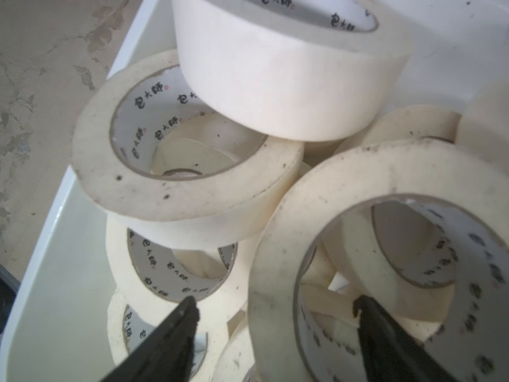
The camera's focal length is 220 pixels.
Estimate depth: the cream-coloured masking-tape roll at (x=177, y=208). Give it in inches. Roughly is fine. Write numbers in words.
three inches
gripper to the cream-coloured masking-tape roll at (x=177, y=208): go left or go right?
left
